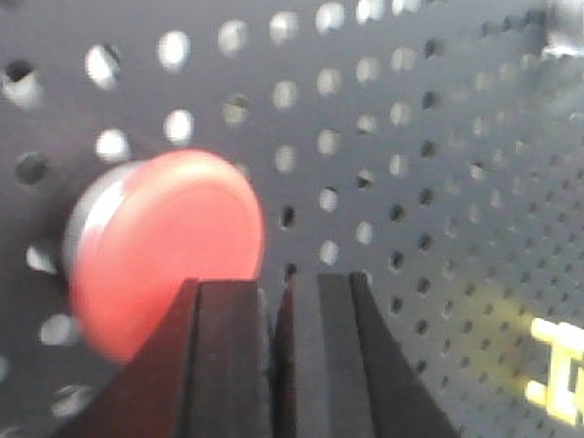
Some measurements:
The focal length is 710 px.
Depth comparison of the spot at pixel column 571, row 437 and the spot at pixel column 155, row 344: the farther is the spot at pixel column 571, row 437.
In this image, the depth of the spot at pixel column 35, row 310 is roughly 14.0cm.
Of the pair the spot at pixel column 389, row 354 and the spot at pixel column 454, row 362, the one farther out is the spot at pixel column 454, row 362.
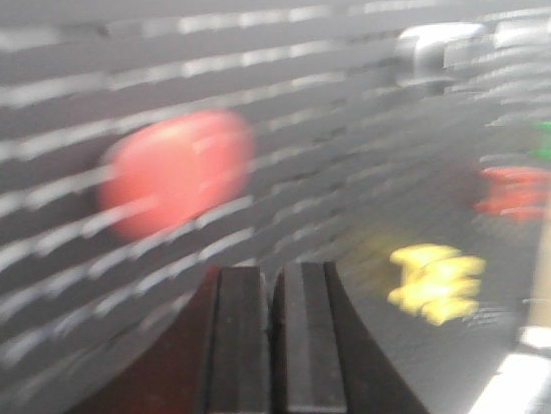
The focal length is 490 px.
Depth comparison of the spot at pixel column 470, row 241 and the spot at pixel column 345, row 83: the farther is the spot at pixel column 470, row 241.
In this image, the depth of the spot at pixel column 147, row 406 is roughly 6.7cm.
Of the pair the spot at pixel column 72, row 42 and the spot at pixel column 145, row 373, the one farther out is the spot at pixel column 72, row 42.
